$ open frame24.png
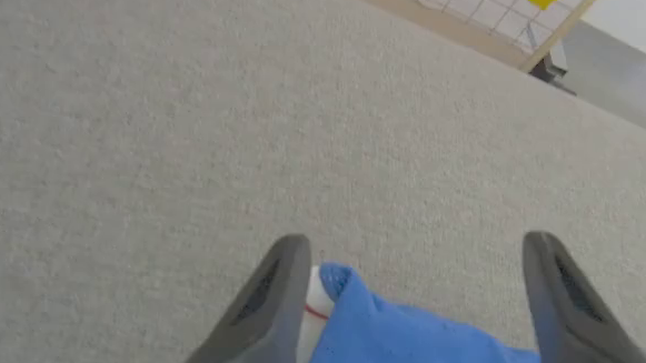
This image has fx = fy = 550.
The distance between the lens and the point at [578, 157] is 15.4 inches.
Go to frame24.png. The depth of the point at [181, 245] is 9.8 inches.
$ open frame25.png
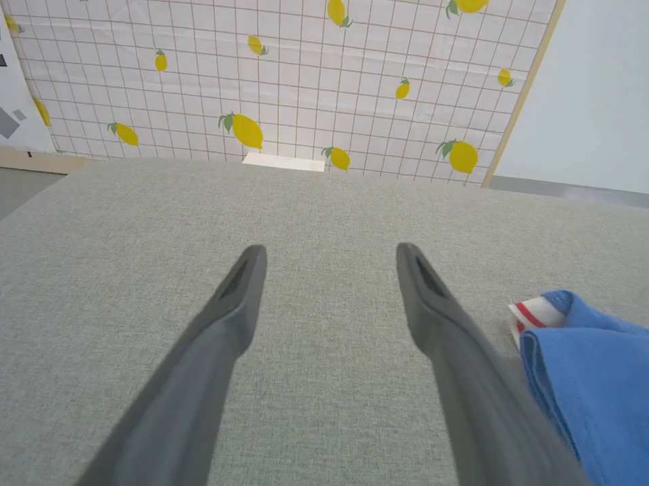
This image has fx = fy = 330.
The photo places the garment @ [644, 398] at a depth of 6.6 inches.
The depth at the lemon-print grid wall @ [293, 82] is 31.0 inches.
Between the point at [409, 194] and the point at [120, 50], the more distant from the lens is the point at [120, 50].
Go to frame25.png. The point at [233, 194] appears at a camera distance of 13.4 inches.
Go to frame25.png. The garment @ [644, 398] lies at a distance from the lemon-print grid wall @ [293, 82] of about 32.3 inches.
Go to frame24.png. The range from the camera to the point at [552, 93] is 17.3 inches.
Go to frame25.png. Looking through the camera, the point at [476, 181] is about 36.5 inches away.
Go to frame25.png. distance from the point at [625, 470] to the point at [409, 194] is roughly 11.4 inches
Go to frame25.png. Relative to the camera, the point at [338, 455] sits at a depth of 6.4 inches.
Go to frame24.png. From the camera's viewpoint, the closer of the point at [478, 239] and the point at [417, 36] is the point at [478, 239].
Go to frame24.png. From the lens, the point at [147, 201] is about 10.0 inches away.
